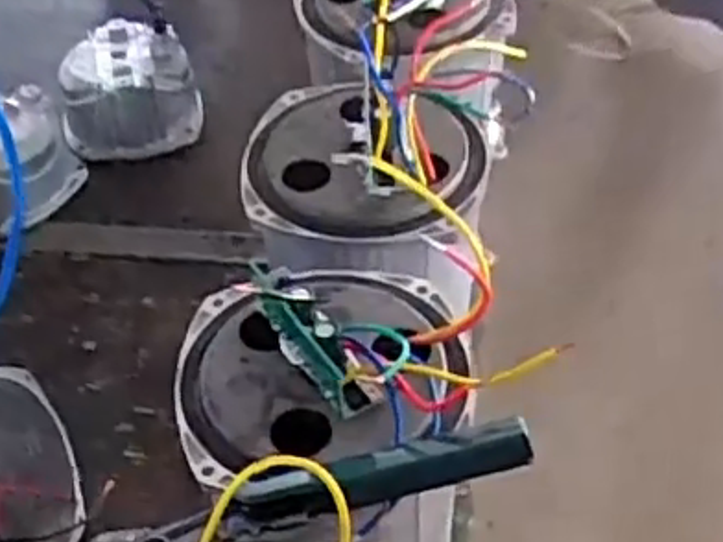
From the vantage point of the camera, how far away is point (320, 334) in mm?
446

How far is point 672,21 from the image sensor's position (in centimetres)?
256.7

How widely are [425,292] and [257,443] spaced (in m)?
0.12

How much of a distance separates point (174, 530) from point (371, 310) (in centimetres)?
15.1

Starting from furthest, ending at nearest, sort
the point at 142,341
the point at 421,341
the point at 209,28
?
the point at 209,28 > the point at 142,341 > the point at 421,341

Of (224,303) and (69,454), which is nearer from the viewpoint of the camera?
(224,303)

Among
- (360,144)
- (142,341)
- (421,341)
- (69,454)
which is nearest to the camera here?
(421,341)

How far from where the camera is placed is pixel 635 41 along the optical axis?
8.173 feet

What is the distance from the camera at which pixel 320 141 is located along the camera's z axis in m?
0.60

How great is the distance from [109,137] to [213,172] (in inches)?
3.96

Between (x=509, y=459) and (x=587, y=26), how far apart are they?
7.289ft

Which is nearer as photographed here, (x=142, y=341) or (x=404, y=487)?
(x=404, y=487)

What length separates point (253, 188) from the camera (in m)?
0.57

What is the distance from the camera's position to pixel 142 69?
0.96 m

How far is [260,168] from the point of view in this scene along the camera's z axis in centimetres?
57.9

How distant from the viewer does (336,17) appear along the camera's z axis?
0.69m

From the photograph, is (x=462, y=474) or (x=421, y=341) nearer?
(x=462, y=474)

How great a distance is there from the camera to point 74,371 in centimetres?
78.0

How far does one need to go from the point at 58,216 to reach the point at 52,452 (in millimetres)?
292

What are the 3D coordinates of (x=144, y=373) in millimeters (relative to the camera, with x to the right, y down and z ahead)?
(-168, 79, 792)

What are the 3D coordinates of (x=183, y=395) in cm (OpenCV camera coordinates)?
(-8.2, 5.7, 47.0)

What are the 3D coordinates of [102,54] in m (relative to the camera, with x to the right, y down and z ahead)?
(-0.246, -0.204, 0.996)

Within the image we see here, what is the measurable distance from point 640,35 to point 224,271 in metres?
1.89
